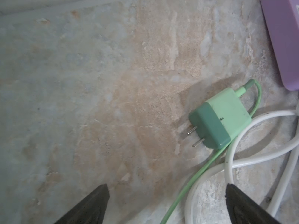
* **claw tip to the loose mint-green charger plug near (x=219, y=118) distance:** 7.5 cm
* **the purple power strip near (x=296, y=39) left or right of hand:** Right
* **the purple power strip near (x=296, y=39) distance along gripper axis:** 11.9 cm
